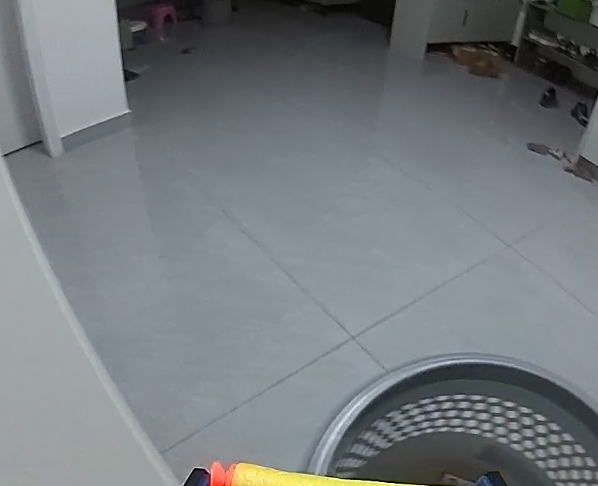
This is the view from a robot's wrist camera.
Tell me which of pixel 281,485 and pixel 201,393 sits nearer to the lens. Tell me briefly. Answer: Comparing pixel 281,485 with pixel 201,393, the nearer to the camera is pixel 281,485.
Tell me which of pixel 168,241 and pixel 524,136 sits nearer to the lens. Tell me briefly. Answer: Comparing pixel 168,241 with pixel 524,136, the nearer to the camera is pixel 168,241.
Tell me which of pixel 542,364 and pixel 53,417 sits nearer to the lens. Tell me briefly. Answer: Comparing pixel 542,364 with pixel 53,417, the nearer to the camera is pixel 53,417.
Pixel 542,364 from pixel 524,136, distance? Tell me briefly. Answer: In the real scene, pixel 542,364 and pixel 524,136 are separated by 160.5 cm, point to point.
Depth estimate for pixel 64,425, please. Tell me briefly. Answer: The distance between the lens and pixel 64,425 is 25.6 cm.
Give me the direct distance from pixel 201,393 to pixel 64,425. Tell me briefly. Answer: Straight-line distance, pixel 201,393 to pixel 64,425: 88.2 cm.
